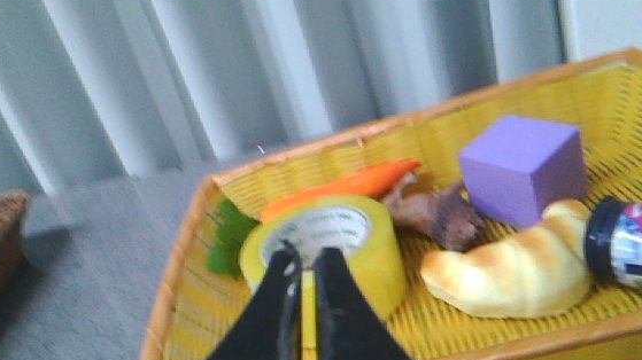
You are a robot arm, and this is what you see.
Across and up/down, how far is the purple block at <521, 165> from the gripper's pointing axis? Right by 15.4 centimetres and down by 8.2 centimetres
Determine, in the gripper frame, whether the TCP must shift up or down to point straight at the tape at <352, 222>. Down
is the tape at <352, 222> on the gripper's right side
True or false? True
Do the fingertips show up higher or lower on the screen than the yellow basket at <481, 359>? Higher
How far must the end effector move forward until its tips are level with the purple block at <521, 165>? 25.0 centimetres
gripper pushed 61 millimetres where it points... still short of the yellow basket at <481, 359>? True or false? True
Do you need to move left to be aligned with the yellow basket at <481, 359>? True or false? False
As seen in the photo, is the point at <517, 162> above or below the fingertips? Above
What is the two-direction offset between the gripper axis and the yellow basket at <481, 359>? Right by 8.0 centimetres and down by 10.7 centimetres
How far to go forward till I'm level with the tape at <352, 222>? 27.2 centimetres
